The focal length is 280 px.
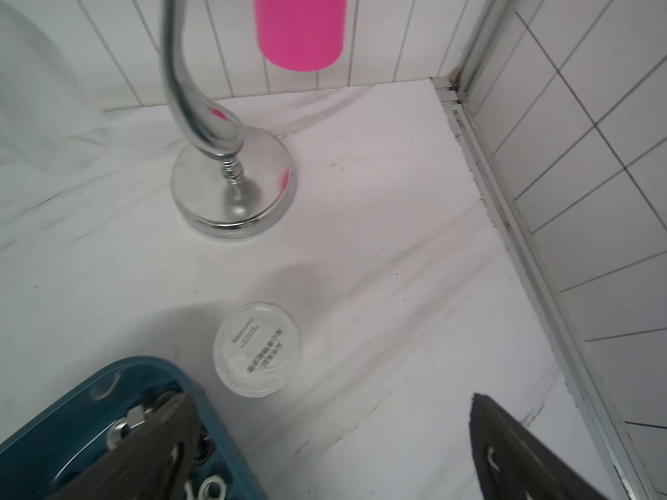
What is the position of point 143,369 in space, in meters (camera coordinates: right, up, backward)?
(-0.148, -0.087, -0.219)

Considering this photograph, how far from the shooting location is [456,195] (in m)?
0.364

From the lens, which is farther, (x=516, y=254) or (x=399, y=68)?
(x=399, y=68)

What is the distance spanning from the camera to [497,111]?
422 mm

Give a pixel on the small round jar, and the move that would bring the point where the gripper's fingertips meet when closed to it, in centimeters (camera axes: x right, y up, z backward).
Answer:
[257,348], offset (-6.3, -2.4, -13.2)

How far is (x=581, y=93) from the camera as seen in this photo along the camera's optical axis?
1.028ft

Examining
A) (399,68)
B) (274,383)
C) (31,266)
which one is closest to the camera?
(274,383)

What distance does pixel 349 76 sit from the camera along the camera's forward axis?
43.2 cm

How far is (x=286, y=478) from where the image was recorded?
0.783 feet

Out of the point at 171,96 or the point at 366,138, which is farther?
the point at 366,138

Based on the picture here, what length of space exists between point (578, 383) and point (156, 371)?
39.5cm

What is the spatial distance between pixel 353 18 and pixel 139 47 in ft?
0.929

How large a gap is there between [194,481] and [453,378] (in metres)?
0.245

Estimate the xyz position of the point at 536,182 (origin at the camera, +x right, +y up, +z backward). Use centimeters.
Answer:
(27.5, 8.5, -37.6)

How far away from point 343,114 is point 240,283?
0.884 ft

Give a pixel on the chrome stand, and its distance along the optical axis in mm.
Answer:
[232, 186], 329 mm

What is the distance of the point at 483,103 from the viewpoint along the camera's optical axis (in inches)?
17.33

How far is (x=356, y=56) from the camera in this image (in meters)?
0.408

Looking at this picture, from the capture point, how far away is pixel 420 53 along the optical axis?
427 mm
